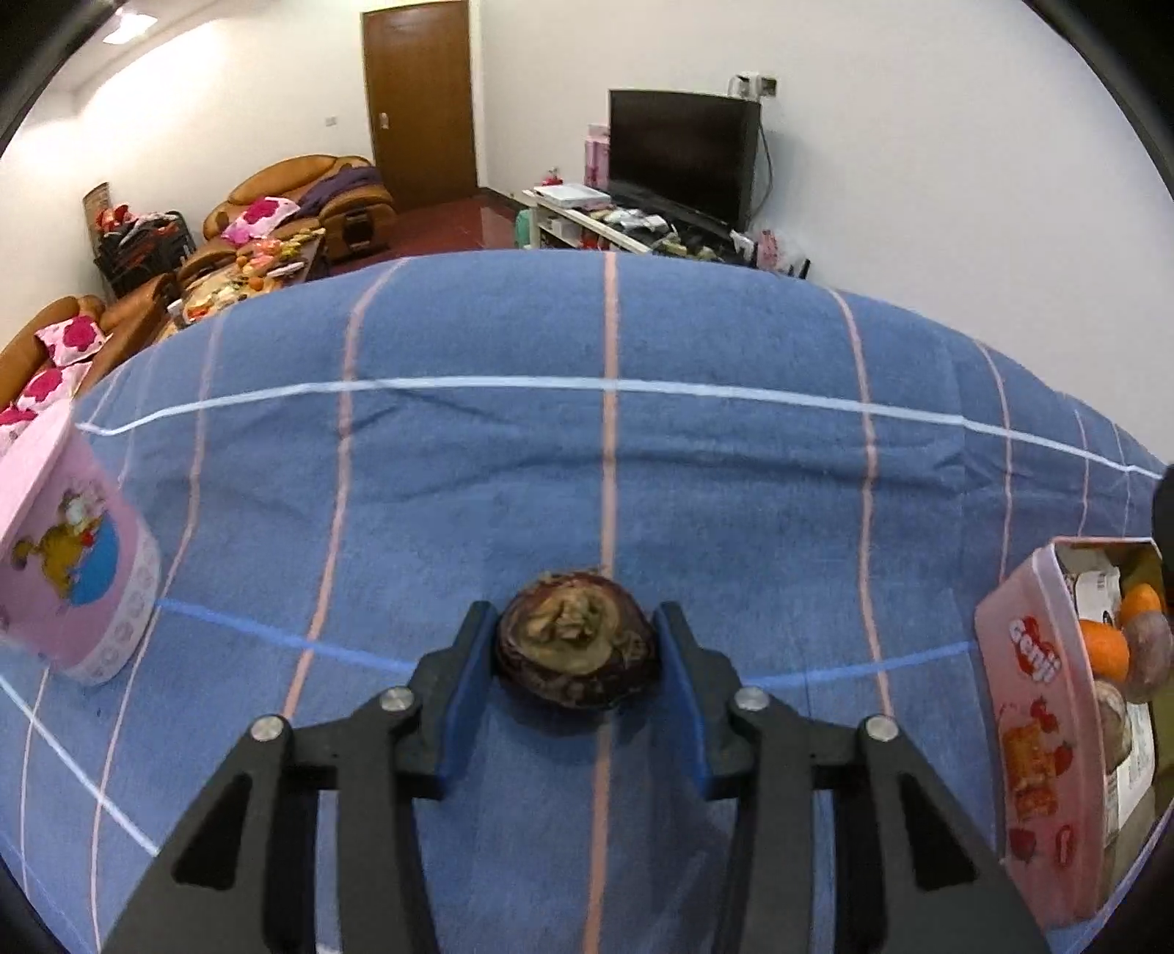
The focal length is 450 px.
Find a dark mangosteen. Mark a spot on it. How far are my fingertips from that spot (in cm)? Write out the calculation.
Where the fingertips would meet: pixel (573, 618), depth ≈ 13.1 cm
Dark mangosteen: pixel (577, 638), depth ≈ 10.0 cm
Ahead = object depth − fingertip depth = 10.0 − 13.1 = -3.1 cm
Right of the fingertips ≈ 0.1 cm
Down from the fingertips ≈ -0.4 cm
Straight-line distance = √(ahead² + right² + down²) = √((-3.1)² + 0.1² + (-0.4)²) = 3.1 cm
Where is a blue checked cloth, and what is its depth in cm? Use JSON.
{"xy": [732, 470], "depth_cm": 13.3}
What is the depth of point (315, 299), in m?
0.147
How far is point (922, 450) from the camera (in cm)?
12.7
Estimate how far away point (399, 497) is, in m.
0.140
